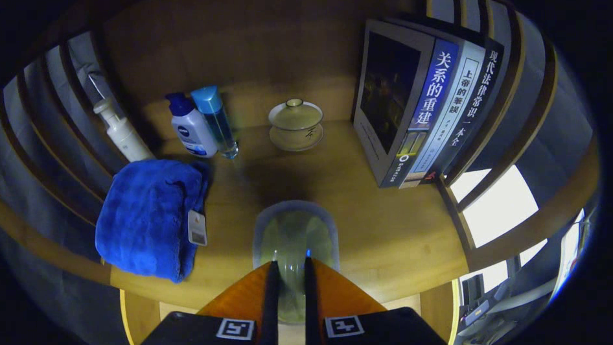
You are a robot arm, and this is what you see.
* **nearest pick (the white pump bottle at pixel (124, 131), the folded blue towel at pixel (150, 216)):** the folded blue towel
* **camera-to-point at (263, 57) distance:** 29.5 centimetres
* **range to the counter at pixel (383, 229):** 26.8 centimetres
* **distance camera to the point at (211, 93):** 25.3 centimetres
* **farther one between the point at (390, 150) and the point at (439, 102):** the point at (390, 150)
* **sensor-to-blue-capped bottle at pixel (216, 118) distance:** 28.6 centimetres
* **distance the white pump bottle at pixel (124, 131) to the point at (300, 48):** 33.5 centimetres
